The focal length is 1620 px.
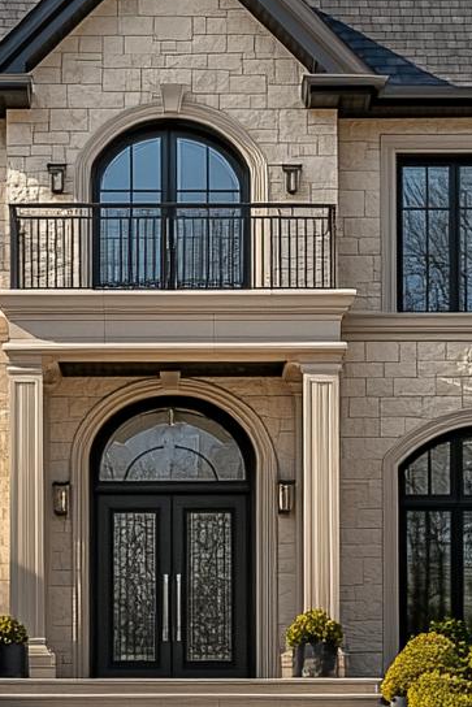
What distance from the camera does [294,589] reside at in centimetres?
1855

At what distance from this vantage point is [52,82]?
18.7 meters

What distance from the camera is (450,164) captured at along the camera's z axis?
1934 cm

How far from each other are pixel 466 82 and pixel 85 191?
459 centimetres

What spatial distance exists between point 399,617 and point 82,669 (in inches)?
145

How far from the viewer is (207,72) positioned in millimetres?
18832

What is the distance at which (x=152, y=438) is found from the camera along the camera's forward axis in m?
19.1

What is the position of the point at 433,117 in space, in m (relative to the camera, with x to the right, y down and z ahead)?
(2.30, -2.75, 19.16)

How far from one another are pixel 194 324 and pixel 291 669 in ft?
12.6

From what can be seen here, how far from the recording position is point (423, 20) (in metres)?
20.0

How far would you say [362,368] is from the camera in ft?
61.5

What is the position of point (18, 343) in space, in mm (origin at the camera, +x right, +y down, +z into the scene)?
(-2346, -105, 17464)

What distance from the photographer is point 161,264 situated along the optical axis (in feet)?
60.9

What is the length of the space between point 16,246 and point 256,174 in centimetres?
287

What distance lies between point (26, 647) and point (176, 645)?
2339mm

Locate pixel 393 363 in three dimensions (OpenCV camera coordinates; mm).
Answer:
(1807, 116, 18792)

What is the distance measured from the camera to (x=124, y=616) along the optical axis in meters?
18.7

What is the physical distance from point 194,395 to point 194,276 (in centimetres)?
142
